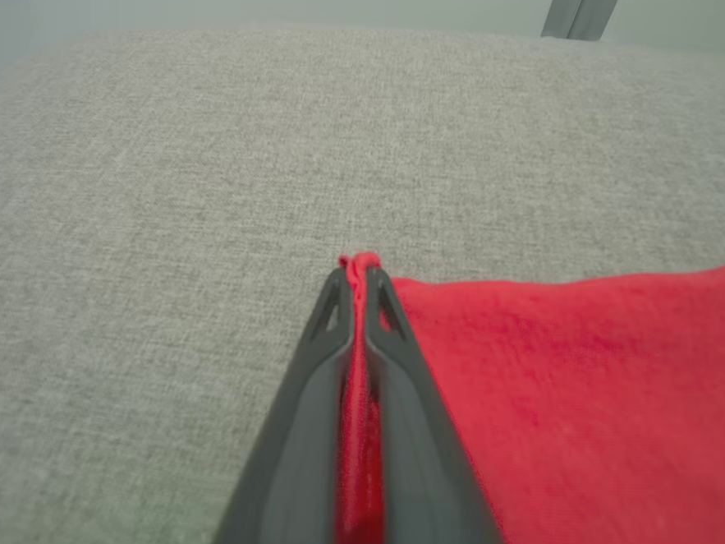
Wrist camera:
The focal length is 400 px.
[request] How far off is the spot at column 198, row 91 from whoever took this picture in millimetres?
[reply] about 172 mm
[request] What's the spatial distance between the spot at column 278, row 257 and the spot at column 123, row 59 in millimetres?
[reply] about 165 mm
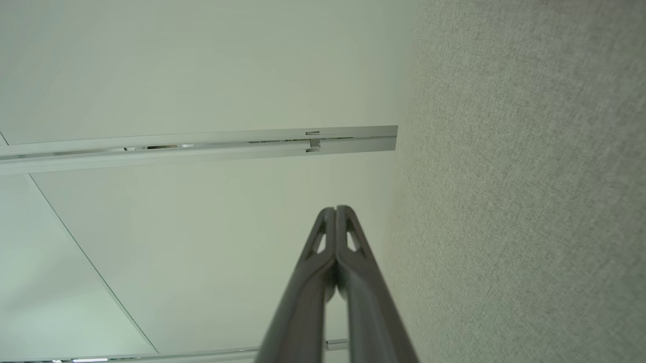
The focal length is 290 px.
[request] How far off is the spot at column 103, row 322 from whoever took this picture in millimetres?
[reply] about 925 mm
[request] What's the spatial distance between the spot at column 589, row 85 and the spot at column 103, row 322 in millimetres?
[reply] about 1274 mm
